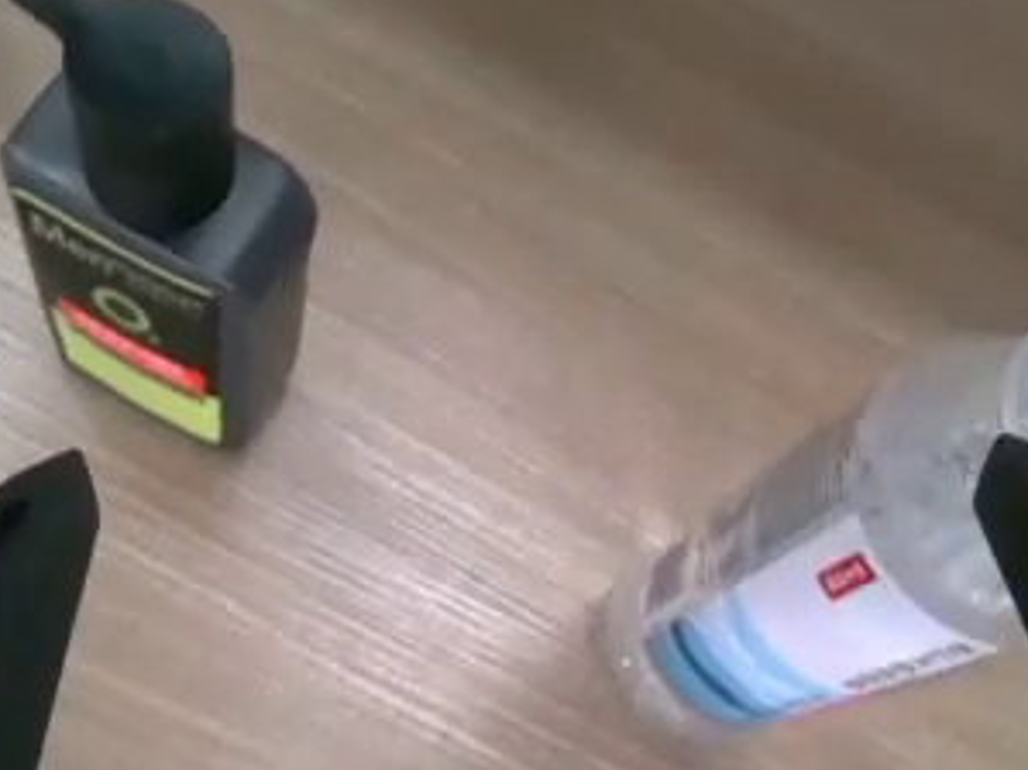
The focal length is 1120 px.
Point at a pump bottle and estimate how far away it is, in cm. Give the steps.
Position in the image: (156, 252)
Endpoints: (13, 199), (315, 212)
Apparent size = √((315 - 13)² + (212 - 199)²) = 302 px
Actual size ≈ 7.0 cm
Distance = focal length · actual size / apparent size = 1120 · 7.0 / 302 = 26.0 cm
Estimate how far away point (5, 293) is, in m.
0.34
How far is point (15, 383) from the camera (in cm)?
33.7
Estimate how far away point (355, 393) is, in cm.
35.3
